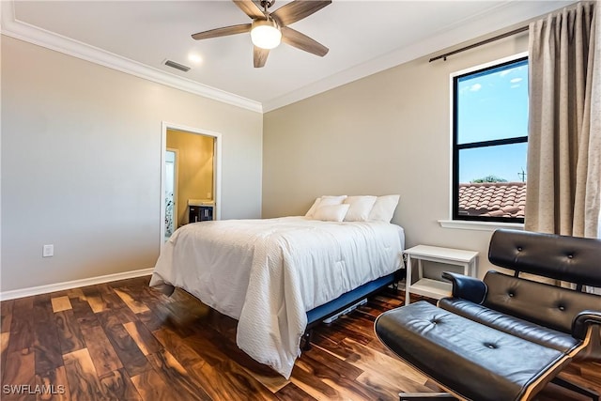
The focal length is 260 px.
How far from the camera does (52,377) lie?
4.94ft

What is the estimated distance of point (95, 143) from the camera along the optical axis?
10.3 ft

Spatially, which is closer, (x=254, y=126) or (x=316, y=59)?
(x=316, y=59)

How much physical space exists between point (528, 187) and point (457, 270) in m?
1.02

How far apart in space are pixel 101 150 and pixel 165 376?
283 centimetres

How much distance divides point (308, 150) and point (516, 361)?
3.51m

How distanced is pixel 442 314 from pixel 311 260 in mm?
793

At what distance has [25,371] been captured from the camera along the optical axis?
155 cm

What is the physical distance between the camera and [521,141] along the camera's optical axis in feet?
7.82

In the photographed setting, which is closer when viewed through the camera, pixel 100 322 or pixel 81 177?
pixel 100 322

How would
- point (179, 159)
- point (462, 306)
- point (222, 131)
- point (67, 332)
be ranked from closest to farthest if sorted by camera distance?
point (462, 306), point (67, 332), point (222, 131), point (179, 159)

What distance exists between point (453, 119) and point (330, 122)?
64.1 inches

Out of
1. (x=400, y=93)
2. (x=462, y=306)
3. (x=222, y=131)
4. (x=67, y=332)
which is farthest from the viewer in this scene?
(x=222, y=131)

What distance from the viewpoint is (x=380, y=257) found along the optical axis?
2.45 metres

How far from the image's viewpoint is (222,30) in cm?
222

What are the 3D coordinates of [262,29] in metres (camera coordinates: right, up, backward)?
(-0.30, 1.36, -2.09)

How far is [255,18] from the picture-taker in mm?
2076

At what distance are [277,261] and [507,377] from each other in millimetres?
1119

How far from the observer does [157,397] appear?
1.38 metres

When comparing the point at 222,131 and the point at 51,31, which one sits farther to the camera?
the point at 222,131

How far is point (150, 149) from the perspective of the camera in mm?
3582

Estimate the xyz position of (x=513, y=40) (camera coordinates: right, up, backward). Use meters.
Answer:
(1.93, 1.45, -2.38)

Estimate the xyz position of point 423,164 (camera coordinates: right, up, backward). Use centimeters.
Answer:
(137, 40, -291)
